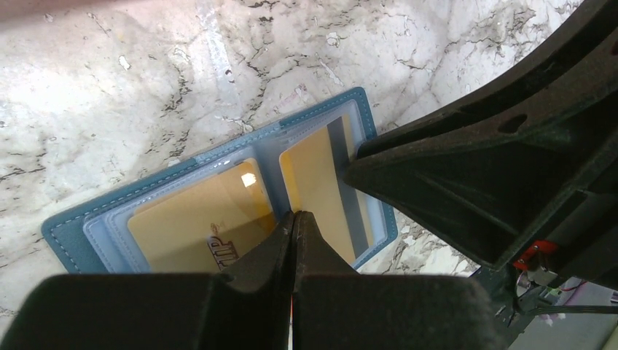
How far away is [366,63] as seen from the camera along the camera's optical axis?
18.1 cm

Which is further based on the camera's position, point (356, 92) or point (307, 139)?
point (356, 92)

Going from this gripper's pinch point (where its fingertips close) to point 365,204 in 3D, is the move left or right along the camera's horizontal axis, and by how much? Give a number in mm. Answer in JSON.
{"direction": "right", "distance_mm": 39}

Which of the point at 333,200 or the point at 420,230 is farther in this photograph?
the point at 420,230

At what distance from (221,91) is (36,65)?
6.2 cm

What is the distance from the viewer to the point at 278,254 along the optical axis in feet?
0.299

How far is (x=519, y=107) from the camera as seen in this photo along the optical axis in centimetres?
10.9

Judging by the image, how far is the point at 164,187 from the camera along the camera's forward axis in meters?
0.126

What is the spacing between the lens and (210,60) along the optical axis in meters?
0.134

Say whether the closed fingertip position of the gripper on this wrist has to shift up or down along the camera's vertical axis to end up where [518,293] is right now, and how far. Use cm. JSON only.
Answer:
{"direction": "down", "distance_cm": 10.2}

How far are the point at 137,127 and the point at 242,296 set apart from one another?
4.14 inches

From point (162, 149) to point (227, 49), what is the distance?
0.051 m

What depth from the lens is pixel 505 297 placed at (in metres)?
0.324

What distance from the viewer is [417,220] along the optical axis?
150 mm

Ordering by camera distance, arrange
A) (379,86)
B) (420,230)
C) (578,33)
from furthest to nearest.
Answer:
1. (420,230)
2. (379,86)
3. (578,33)

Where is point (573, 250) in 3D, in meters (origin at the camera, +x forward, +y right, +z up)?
(0.115, 0.096, -0.026)

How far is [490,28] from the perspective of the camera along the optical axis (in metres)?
0.243

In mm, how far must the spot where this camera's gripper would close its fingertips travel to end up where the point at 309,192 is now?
14

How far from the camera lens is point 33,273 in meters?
0.111

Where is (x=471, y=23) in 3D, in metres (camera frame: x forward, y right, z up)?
(0.230, 0.117, 0.114)

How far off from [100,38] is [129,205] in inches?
2.40

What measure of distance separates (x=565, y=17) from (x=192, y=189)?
0.388m

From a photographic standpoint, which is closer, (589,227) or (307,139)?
(589,227)

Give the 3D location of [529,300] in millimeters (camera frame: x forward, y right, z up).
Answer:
(344, 239, -134)

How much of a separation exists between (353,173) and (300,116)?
0.130ft

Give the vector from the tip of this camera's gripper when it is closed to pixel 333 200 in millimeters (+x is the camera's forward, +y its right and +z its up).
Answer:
(18, 18, 7)

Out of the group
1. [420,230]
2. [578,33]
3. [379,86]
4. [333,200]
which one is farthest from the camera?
[420,230]
